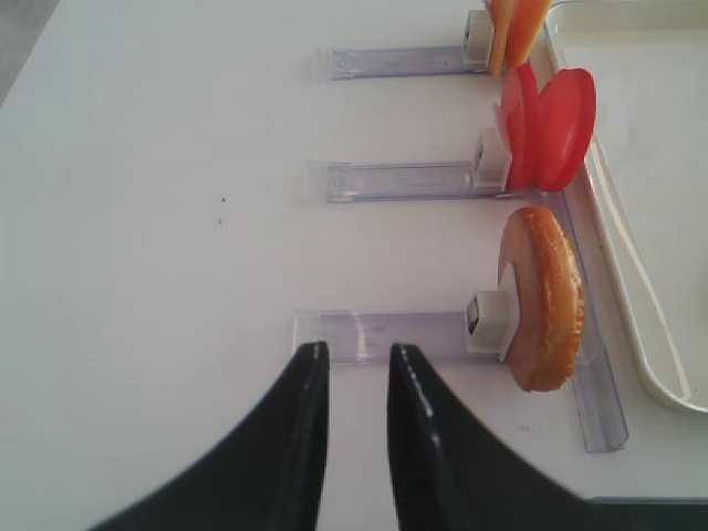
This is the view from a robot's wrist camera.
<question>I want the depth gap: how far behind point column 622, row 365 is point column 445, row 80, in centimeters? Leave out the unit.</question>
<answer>14.9</answer>
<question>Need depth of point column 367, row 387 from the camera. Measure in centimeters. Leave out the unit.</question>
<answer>32.1</answer>
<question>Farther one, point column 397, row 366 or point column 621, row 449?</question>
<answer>point column 621, row 449</answer>
